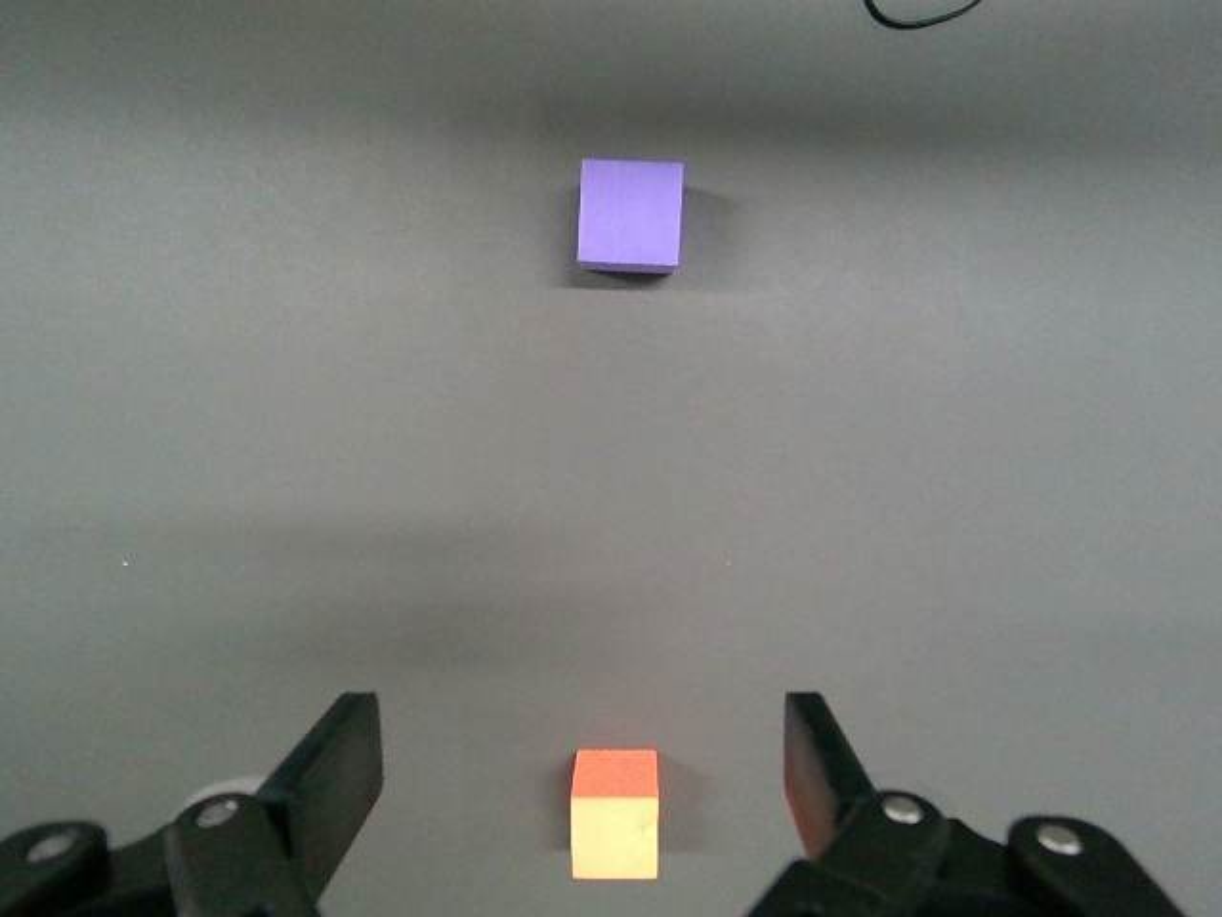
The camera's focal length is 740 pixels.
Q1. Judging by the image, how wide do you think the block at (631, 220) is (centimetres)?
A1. 6.1 cm.

